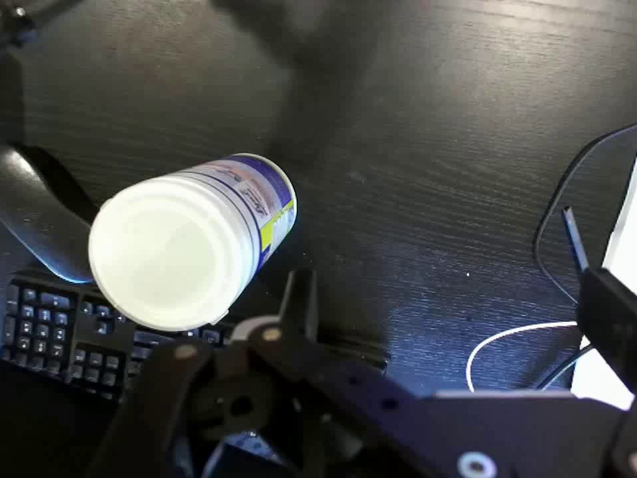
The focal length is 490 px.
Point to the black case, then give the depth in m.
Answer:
(35, 213), 0.528 m

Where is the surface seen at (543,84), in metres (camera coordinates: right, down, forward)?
(0.224, -0.154, 0.470)

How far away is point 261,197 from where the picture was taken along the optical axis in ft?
1.35

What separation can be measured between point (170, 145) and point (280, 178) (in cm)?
13.2

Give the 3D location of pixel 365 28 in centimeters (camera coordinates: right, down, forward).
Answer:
(4.7, -20.8, 48.1)

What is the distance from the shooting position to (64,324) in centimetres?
57.8

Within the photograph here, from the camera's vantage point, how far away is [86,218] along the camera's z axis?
53.7 cm

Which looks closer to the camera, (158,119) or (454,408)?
(454,408)

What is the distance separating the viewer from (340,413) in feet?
0.28

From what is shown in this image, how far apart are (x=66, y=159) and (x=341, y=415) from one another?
560 mm

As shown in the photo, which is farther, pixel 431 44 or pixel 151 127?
pixel 151 127

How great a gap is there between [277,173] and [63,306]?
0.29 meters

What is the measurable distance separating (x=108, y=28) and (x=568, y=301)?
0.57 m

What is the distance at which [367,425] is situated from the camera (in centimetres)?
8.0

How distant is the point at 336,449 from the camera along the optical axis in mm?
101

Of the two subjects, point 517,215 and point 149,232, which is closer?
point 149,232

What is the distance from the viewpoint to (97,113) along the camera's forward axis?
538 millimetres

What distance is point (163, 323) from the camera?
1.157 feet
